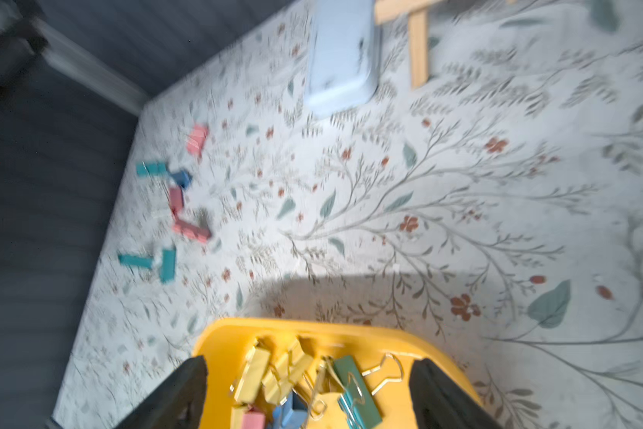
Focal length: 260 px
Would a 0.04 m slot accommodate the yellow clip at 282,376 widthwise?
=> Yes
